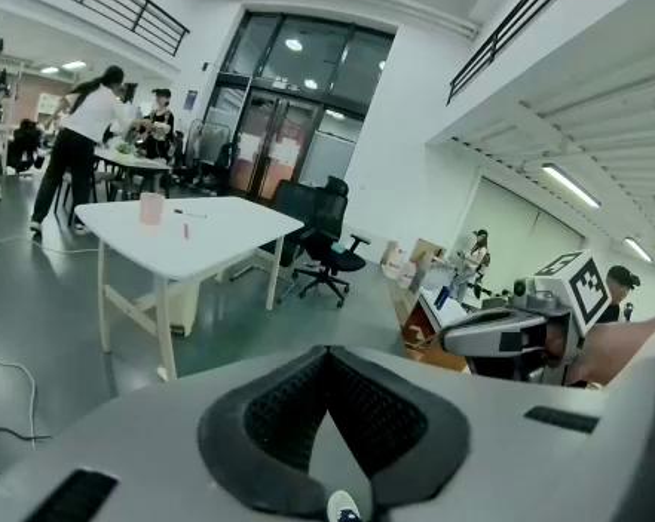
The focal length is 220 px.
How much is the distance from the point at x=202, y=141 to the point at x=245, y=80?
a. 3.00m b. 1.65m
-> b
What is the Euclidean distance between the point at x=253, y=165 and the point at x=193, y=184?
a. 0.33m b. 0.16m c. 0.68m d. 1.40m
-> d
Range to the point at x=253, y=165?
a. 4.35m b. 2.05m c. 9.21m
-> a
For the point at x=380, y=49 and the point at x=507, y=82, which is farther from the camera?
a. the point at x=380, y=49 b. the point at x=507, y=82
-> a
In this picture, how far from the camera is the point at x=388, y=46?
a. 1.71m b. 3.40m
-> b
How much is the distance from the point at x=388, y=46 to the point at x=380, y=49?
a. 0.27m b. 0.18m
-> b
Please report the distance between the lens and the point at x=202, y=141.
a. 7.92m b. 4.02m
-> b
